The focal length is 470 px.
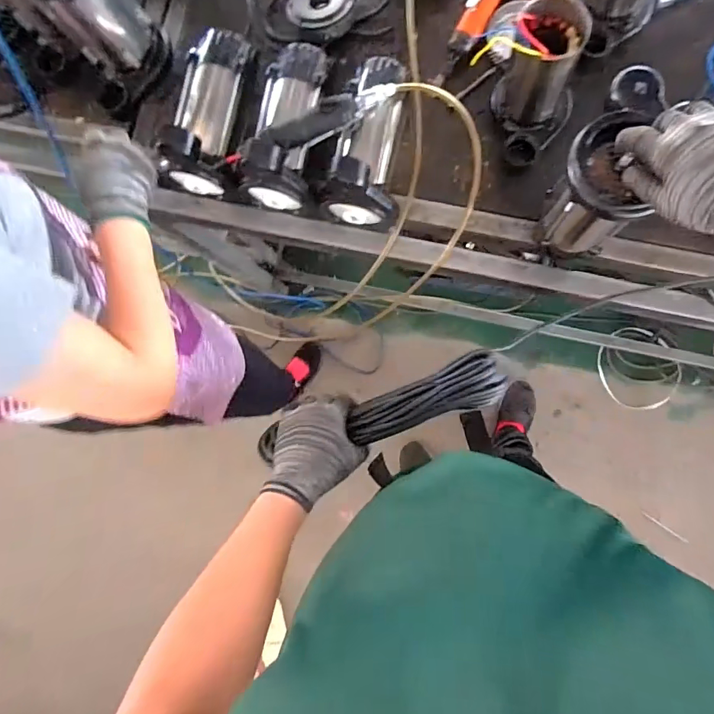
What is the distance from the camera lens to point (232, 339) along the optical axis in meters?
1.06

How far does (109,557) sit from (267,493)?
1.50 m

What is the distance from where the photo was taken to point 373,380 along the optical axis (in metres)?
1.56

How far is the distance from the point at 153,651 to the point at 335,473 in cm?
24.4

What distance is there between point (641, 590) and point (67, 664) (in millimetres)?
1948

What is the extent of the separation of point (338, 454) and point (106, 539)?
1504mm

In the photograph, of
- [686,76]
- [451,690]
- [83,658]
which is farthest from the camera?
[83,658]

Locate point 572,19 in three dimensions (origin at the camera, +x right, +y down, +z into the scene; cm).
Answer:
(28.2, -44.0, 58.5)

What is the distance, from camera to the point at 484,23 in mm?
731

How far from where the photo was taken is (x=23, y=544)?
1667mm

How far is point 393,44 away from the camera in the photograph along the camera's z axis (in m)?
0.76

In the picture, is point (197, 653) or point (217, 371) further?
point (217, 371)

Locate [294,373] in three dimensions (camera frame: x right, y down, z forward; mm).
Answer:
(-188, 49, 1488)

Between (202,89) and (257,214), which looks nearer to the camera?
(202,89)

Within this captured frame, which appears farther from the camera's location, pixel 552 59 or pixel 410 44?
pixel 410 44

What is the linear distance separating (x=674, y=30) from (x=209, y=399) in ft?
3.42

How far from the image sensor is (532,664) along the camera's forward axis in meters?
0.25

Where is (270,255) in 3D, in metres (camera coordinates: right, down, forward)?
(-0.252, -0.304, 1.421)

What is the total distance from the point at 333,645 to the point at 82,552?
1.75 metres

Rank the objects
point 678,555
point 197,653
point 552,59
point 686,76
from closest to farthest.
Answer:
point 197,653 < point 552,59 < point 686,76 < point 678,555

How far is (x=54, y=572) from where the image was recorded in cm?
168.7

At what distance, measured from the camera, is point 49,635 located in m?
1.65

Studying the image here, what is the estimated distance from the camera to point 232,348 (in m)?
1.03
